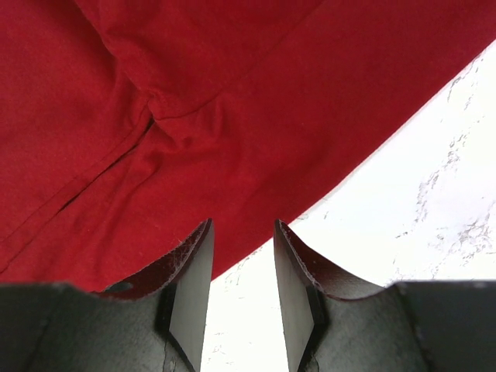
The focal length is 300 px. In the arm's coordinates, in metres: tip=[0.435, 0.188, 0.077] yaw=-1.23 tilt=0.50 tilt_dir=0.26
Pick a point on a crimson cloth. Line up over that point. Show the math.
Crimson cloth: at (157, 116)
Where the gripper would land: (239, 191)
Offset right in the image ~ -0.044 m
Offset up in the image ~ 0.050 m
Image right, in the arm's axes = (cos(yaw), sin(yaw)) = (cos(-1.23), sin(-1.23)) = (0.334, -0.942)
Image up, in the arm's axes = (-sin(yaw), cos(yaw)) = (0.942, 0.334)
Move = offset right * image right + offset up * image up = -0.044 * (0.334, -0.942) + 0.050 * (0.942, 0.334) = (0.032, 0.058) m
New position = tip + move = (0.435, 0.188) + (0.032, 0.058) = (0.467, 0.246) m
Distance to move = sqrt(0.032**2 + 0.058**2) = 0.066 m
Already lined up (within 0.02 m)? 0.066 >= 0.02, so no
